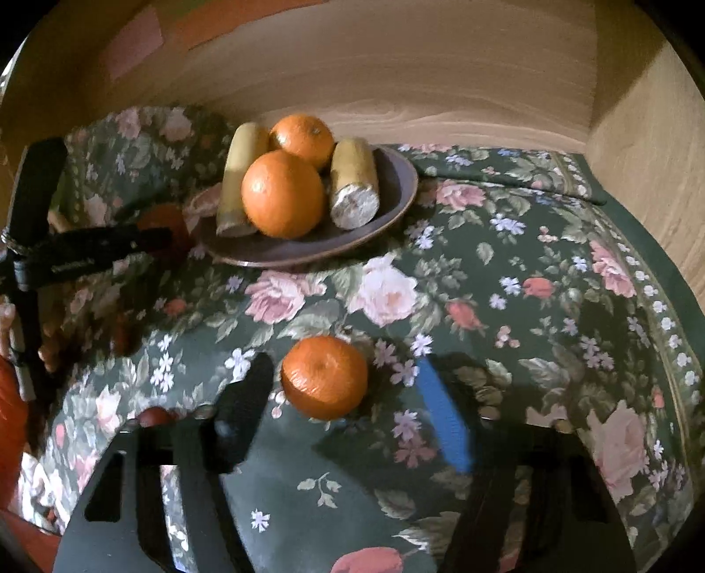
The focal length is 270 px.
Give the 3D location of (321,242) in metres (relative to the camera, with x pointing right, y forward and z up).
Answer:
(-0.016, 0.185, 0.034)

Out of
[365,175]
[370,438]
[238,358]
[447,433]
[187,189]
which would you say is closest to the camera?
[447,433]

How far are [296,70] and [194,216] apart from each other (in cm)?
20.9

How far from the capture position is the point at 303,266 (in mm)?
183

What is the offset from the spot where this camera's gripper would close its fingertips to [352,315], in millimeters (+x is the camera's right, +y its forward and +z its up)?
(3, 21, 24)

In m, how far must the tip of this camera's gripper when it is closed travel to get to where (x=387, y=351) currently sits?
0.02

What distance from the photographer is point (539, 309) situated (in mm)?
132

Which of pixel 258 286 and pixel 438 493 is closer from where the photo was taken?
pixel 438 493

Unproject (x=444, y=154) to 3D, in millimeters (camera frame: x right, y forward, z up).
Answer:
(108, 255, 150)

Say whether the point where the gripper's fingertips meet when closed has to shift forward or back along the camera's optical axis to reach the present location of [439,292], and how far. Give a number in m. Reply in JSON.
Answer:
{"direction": "forward", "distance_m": 0.023}

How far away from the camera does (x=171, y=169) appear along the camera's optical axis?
251mm

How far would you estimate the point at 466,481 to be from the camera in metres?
0.08

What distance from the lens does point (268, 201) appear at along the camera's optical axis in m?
0.16

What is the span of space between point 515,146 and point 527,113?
0.156 ft

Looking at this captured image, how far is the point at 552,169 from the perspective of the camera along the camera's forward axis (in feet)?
0.68

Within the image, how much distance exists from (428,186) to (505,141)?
5.95 inches

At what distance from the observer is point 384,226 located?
0.17 m

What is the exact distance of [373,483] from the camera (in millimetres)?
91

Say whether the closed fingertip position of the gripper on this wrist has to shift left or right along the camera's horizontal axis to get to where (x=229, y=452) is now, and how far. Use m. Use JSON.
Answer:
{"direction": "left", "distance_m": 0.034}

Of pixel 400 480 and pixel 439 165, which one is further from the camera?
pixel 439 165

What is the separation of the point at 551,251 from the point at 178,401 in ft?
0.88

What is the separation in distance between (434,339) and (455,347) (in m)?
0.01

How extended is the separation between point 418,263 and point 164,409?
178 mm

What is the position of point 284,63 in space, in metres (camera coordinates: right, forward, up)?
(-0.071, 0.230, 0.270)

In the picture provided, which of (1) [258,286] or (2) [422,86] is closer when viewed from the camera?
(1) [258,286]

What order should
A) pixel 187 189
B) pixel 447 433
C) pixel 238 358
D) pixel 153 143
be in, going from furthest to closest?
pixel 187 189 → pixel 153 143 → pixel 238 358 → pixel 447 433

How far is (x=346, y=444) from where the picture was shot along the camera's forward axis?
0.11 meters
